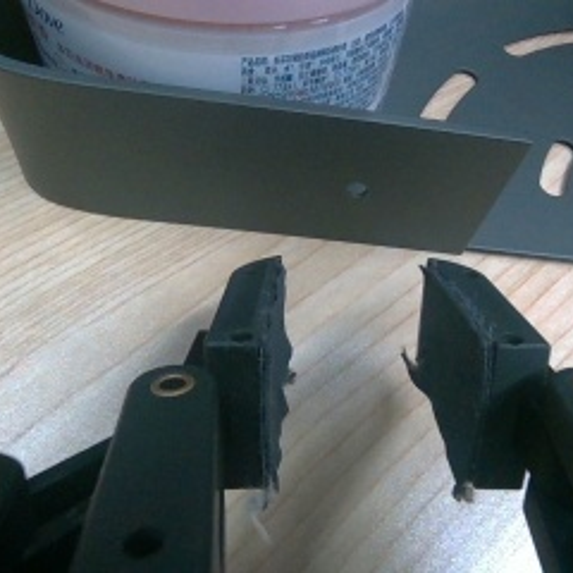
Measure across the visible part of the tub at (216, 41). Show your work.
True size: about 7.9 cm
Edge pixels: (41, 54), (395, 54)
Size in the image = 395 - 41 = 354 px
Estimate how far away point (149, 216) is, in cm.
13.0
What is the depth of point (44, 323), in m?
0.115
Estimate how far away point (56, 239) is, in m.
0.126
